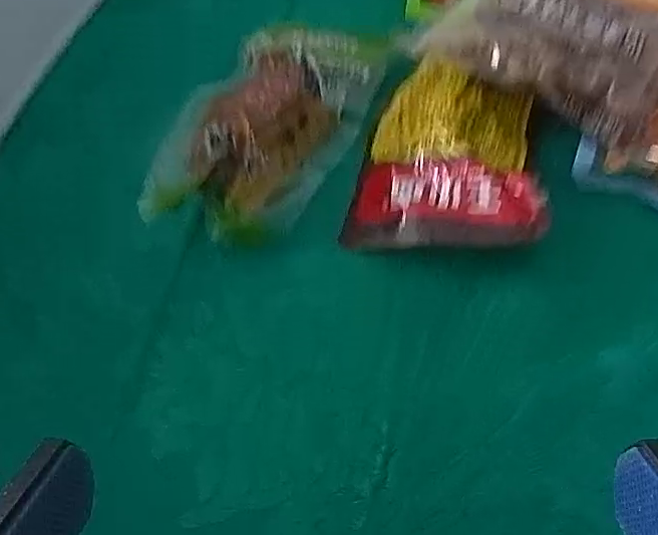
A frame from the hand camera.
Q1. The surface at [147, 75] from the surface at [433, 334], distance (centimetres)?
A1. Approx. 17.4cm.

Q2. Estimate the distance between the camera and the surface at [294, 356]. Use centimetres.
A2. Approx. 16.4cm.

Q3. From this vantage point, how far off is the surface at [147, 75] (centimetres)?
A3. Approx. 25.4cm.

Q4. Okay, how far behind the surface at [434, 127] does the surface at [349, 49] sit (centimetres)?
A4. Approx. 3.7cm.

